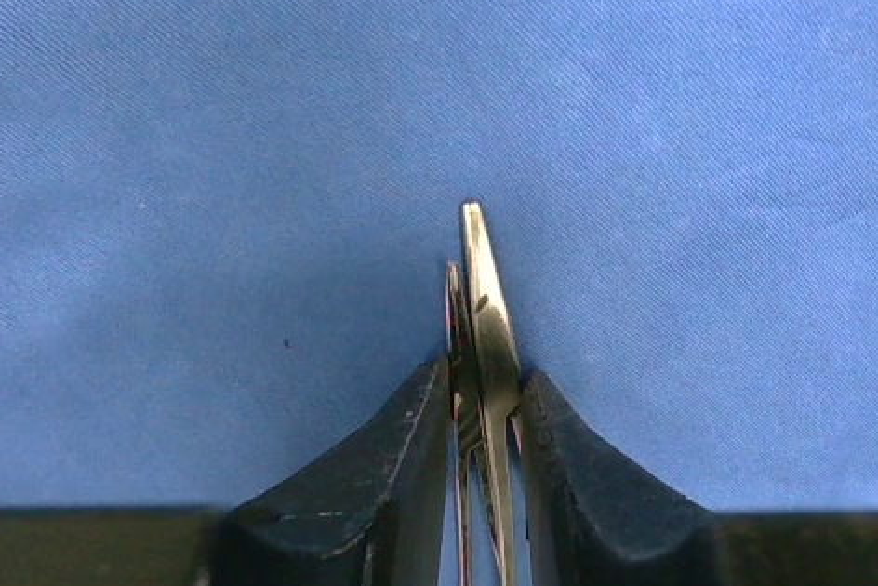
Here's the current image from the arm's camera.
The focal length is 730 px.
With the gripper as reference, the blue cloth at pixel (759, 95) sits to the right.
Along the tool axis, the blue cloth at pixel (759, 95) sits beyond the tool tip by three centimetres.
